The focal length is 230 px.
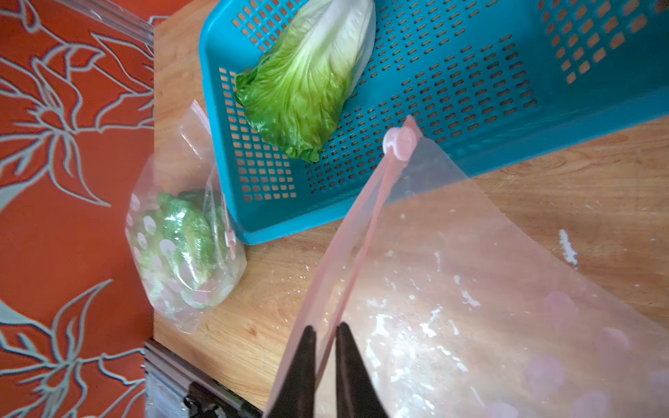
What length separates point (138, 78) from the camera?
1.937 ft

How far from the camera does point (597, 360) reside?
18.6cm

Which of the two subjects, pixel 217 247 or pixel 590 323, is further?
pixel 217 247

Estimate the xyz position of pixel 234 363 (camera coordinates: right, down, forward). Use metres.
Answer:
(-0.169, 0.272, 0.426)

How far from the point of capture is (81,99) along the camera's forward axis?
50.4 cm

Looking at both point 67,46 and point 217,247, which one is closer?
point 217,247

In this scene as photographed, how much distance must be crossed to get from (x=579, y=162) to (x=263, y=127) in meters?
0.290

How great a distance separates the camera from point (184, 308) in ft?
1.255

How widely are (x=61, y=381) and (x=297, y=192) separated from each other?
2.089 ft

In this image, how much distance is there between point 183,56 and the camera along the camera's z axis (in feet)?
1.664

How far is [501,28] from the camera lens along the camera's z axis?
223mm

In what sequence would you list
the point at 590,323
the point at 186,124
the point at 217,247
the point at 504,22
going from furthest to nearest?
the point at 186,124 > the point at 217,247 > the point at 504,22 > the point at 590,323

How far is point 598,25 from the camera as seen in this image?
15.2 cm

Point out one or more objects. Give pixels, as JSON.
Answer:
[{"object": "pink slider", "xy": [400, 142]}]

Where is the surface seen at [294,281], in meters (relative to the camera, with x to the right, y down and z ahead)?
(-0.050, 0.110, 0.355)

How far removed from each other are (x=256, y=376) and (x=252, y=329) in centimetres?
7.3

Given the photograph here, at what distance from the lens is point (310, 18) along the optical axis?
0.797ft

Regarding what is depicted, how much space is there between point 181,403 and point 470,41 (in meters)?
0.777
